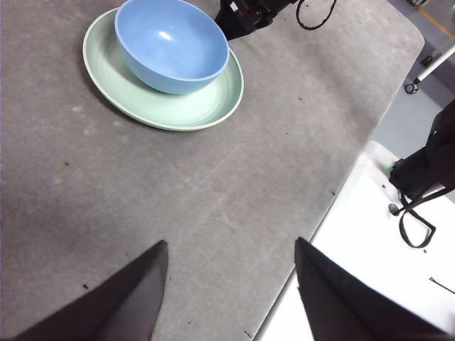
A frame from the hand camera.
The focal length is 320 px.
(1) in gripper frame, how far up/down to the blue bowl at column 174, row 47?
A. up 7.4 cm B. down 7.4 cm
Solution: A
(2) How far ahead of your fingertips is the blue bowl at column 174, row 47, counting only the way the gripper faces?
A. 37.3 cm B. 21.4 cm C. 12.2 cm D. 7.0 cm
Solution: A
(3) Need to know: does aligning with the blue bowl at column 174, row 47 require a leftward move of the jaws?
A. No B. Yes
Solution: B
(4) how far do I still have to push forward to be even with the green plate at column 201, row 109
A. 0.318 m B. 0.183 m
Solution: A
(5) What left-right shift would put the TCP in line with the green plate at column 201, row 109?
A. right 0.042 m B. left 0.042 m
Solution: B
